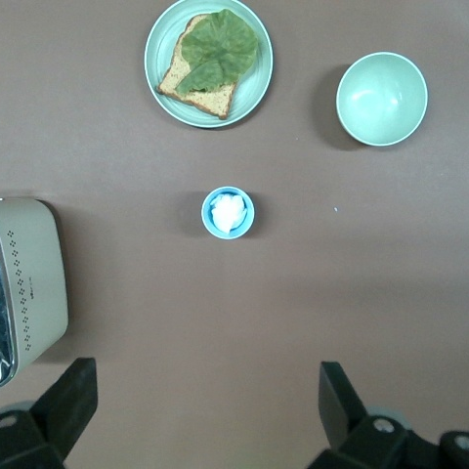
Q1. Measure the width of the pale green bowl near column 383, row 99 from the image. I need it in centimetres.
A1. Around 13.6 centimetres

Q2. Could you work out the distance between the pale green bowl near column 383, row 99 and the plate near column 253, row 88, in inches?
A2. Around 8.2 inches

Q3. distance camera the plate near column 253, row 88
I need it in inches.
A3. Around 23.8 inches

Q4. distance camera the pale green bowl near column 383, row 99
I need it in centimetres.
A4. Around 60.0 centimetres

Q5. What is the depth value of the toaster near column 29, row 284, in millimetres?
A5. Around 535 millimetres

